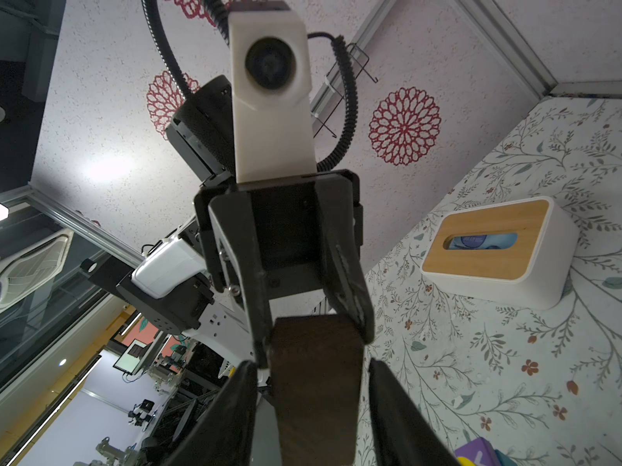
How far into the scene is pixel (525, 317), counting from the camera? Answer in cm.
33.1 cm or so.
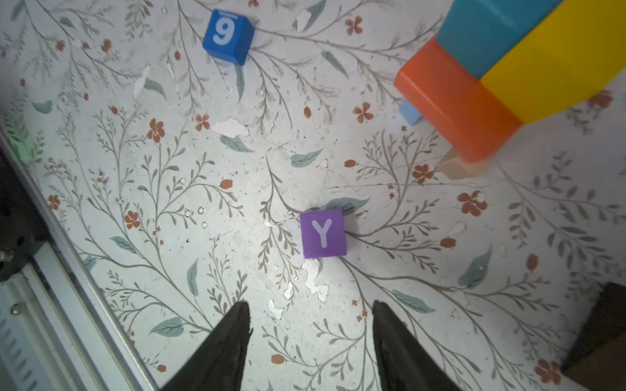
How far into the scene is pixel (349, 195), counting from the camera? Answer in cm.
16.1 cm or so.
